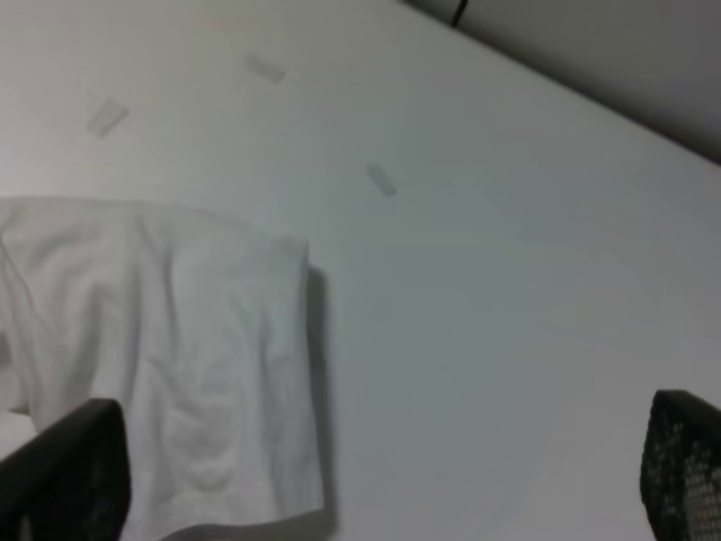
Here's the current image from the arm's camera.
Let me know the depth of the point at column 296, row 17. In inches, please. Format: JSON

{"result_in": 22.3}

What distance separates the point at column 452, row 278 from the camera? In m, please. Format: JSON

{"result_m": 0.522}

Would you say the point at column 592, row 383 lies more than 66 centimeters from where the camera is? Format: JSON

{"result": false}

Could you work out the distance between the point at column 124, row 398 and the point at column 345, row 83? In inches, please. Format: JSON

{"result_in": 12.0}

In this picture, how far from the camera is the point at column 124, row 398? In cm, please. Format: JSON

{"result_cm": 40.2}

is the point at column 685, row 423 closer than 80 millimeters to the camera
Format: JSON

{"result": false}

